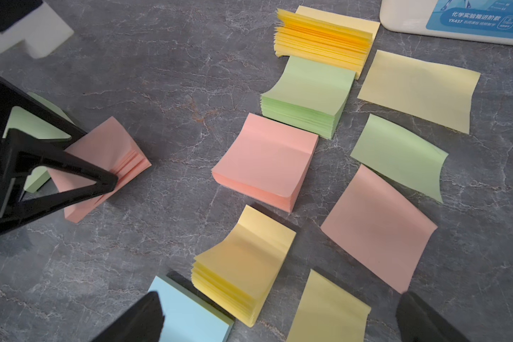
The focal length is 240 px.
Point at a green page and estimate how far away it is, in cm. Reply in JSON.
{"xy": [389, 149], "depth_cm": 22.8}
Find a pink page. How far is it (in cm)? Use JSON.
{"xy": [375, 224], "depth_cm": 20.6}
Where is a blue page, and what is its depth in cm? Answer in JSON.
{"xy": [198, 328], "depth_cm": 19.3}
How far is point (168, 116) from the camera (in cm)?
28.9
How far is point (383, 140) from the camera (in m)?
0.232
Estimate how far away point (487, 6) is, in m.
0.221
